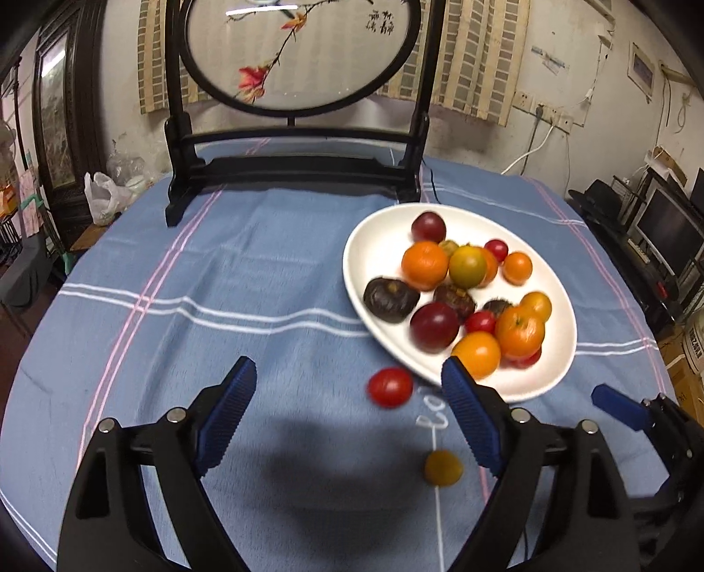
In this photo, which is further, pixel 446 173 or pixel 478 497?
pixel 446 173

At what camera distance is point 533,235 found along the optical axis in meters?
0.377

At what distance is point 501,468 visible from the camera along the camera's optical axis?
0.177 feet

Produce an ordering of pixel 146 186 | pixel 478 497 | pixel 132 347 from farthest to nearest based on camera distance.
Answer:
pixel 146 186 > pixel 132 347 > pixel 478 497

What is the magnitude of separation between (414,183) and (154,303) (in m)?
0.340

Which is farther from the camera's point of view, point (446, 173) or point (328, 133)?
point (446, 173)

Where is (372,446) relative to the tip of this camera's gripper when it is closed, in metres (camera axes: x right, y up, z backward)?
(0.017, -0.072, -0.031)

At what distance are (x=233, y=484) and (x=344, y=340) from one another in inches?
5.56

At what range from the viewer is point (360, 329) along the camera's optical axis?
0.227 metres

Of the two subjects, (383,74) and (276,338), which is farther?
(383,74)

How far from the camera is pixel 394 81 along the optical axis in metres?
0.684

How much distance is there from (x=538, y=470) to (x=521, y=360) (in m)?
0.174

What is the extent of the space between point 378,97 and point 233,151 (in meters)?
0.645

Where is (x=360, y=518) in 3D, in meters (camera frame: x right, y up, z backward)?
(0.008, -0.145, -0.125)

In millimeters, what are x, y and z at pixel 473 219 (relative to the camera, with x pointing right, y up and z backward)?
(166, 92, -321)

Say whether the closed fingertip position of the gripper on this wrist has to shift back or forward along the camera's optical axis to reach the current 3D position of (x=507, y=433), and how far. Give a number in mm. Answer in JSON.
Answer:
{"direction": "back", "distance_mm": 67}

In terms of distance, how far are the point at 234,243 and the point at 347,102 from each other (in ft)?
0.741

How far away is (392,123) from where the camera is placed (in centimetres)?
88.5

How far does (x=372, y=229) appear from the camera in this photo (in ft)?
0.936

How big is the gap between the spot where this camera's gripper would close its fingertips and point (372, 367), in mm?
80

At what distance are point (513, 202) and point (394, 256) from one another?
0.354 m

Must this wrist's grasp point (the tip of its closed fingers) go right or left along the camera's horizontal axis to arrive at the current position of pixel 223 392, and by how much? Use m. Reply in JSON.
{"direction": "left", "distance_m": 0.043}

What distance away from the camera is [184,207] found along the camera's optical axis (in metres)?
0.336

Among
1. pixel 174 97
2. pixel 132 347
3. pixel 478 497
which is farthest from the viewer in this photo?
pixel 174 97

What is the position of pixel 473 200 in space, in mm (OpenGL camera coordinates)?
(223, 157, -426)

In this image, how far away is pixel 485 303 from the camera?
0.762 ft

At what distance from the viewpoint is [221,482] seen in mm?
130
